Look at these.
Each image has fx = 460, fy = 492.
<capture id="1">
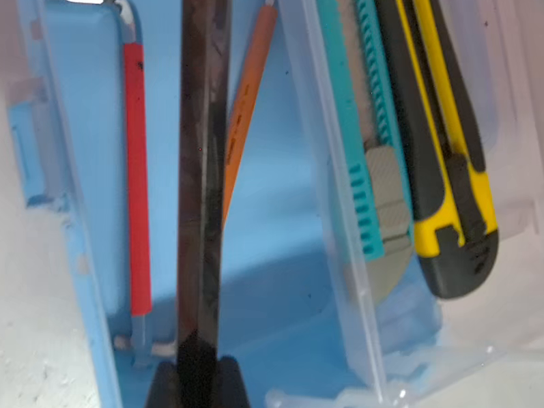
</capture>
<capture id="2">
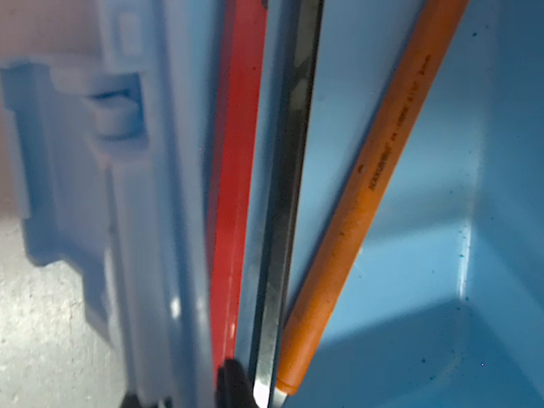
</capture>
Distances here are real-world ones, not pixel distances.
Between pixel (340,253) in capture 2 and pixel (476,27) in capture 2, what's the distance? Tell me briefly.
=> approx 3.4 in
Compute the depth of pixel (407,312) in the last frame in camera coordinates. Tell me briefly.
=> Roughly 7.8 in.
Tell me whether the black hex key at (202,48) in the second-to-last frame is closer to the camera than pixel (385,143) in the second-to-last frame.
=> Yes.
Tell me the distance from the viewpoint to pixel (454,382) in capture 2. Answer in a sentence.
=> Its depth is about 8.6 in.
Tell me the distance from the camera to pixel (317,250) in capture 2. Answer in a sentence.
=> It's about 6.6 in away.
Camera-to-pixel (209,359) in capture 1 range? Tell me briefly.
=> Close to 3.6 in.
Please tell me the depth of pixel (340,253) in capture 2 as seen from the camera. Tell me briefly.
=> Close to 6.6 in.
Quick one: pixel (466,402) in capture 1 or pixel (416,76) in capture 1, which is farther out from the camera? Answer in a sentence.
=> That would be pixel (466,402) in capture 1.
